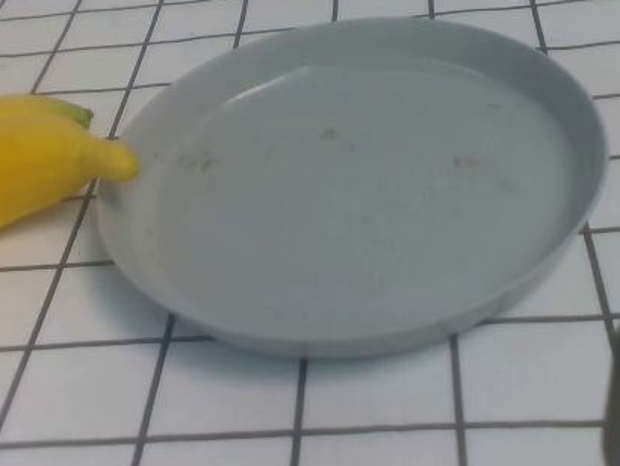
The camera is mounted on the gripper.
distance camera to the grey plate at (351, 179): 35.9 cm
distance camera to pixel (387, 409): 28.1 cm
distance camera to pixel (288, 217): 34.9 cm
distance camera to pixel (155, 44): 47.4 cm
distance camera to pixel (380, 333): 28.1 cm
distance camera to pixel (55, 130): 35.4 cm
